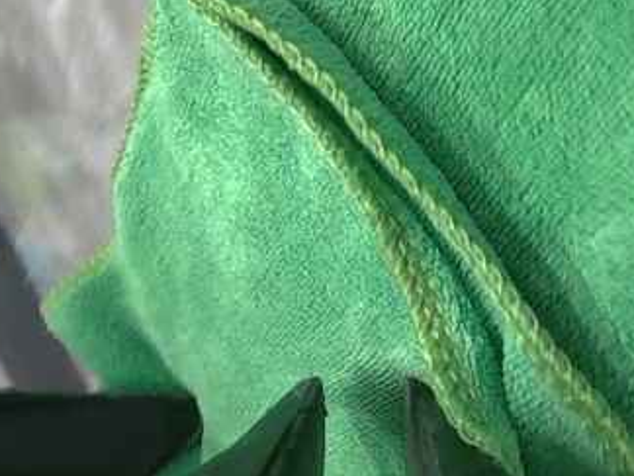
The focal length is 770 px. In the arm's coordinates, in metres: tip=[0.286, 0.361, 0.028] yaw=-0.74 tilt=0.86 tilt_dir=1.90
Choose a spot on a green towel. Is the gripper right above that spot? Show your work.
Green towel: at (543, 130)
Where the gripper would land: (385, 387)
Error right in the picture: about 0.027 m
Error up in the picture: about 0.055 m
Picture right, in the arm's axes = (cos(yaw), sin(yaw)) = (cos(-0.74), sin(-0.74)) = (0.738, -0.674)
Picture up, in the arm's axes = (-sin(yaw), cos(yaw)) = (0.674, 0.738)
Move = error right * picture right + error up * picture up = 0.027 * (0.738, -0.674) + 0.055 * (0.674, 0.738) = (0.057, 0.022) m
Target = tip + move = (0.286, 0.361) + (0.057, 0.022) = (0.343, 0.383) m
Length of the move = sqrt(0.057^2 + 0.022^2) = 0.061 m
Lined up (within 0.02 m)? 0.061 >= 0.02, so no
